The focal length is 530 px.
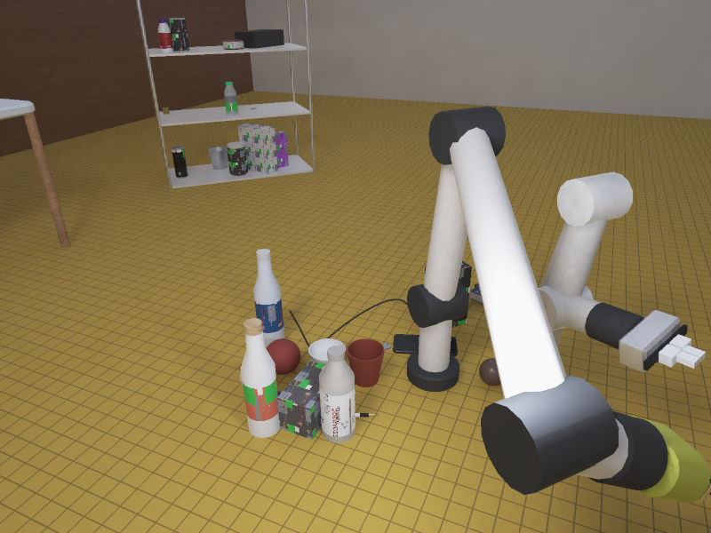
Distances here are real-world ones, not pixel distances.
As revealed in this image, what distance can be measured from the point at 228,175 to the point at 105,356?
135.4 cm

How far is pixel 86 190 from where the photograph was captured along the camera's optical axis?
2.271 meters

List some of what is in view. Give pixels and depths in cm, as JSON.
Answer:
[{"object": "box", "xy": [302, 402], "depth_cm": 95.1}, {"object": "bottle", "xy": [267, 299], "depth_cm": 117.5}]

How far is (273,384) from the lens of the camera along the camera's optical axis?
94.3 cm

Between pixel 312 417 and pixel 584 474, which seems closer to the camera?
pixel 584 474

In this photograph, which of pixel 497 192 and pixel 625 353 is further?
pixel 625 353

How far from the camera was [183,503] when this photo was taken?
0.854m

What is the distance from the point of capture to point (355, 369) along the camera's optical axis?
3.542 feet

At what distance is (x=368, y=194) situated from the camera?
85.65 inches

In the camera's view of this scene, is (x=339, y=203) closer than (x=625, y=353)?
No

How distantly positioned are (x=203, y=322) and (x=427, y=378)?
1.940ft

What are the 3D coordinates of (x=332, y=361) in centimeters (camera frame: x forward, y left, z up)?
(90.3, 3.8, -16.1)

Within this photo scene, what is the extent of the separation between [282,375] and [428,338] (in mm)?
327

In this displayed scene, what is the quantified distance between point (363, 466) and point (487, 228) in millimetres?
492

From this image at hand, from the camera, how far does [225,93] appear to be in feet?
7.455

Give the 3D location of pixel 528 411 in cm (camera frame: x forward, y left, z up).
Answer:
(46.6, -15.1, -12.7)

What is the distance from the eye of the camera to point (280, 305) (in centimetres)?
120.5

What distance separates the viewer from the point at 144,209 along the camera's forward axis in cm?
205.9
